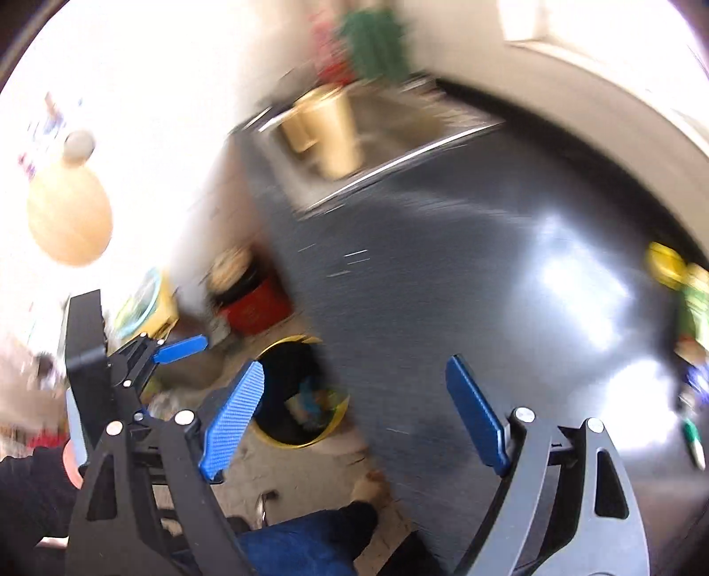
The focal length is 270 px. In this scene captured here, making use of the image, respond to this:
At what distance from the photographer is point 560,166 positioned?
0.307 meters

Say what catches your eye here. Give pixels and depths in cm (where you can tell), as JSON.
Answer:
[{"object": "bin", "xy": [306, 437]}, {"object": "tan jug", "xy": [328, 129], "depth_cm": 56.0}, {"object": "steel sink", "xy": [399, 129], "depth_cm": 54.9}, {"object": "red bucket", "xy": [257, 306], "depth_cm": 107.3}]

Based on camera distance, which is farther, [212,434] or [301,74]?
[301,74]

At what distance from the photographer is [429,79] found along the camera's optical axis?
0.445 meters

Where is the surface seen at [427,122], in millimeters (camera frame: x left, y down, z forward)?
(-142, -338, 458)

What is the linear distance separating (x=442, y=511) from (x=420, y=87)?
0.692m

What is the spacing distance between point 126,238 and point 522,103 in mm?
1341

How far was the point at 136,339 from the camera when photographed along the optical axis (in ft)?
0.635

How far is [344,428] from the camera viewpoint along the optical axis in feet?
1.768

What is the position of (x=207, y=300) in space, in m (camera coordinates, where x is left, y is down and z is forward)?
(0.762, 0.048, 1.241)

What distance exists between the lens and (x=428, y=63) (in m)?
0.489

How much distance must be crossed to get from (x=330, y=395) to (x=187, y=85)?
106.7 cm

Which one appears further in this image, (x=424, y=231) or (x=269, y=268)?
(x=269, y=268)

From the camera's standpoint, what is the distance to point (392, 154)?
15.20 inches

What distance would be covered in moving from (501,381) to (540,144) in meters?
0.410

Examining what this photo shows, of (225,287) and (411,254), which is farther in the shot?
(225,287)

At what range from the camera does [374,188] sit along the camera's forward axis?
36.9 cm

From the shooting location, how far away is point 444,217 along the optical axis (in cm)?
31.0
